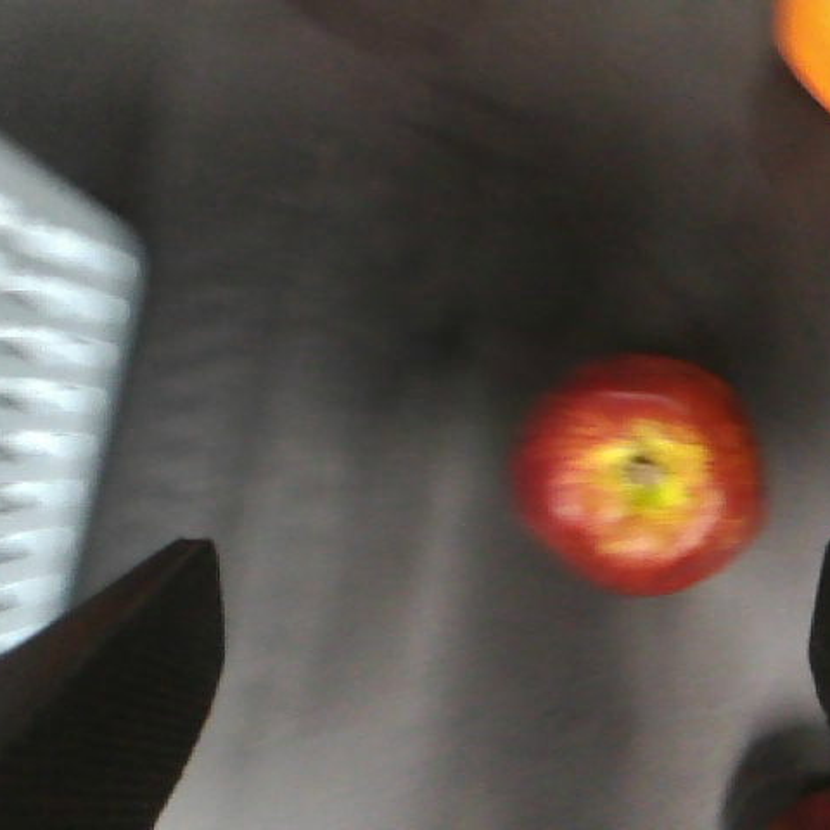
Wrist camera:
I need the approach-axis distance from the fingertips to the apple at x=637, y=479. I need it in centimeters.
9.5 centimetres

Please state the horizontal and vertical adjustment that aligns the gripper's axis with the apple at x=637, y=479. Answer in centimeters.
right by 3.1 centimetres, then down by 2.9 centimetres

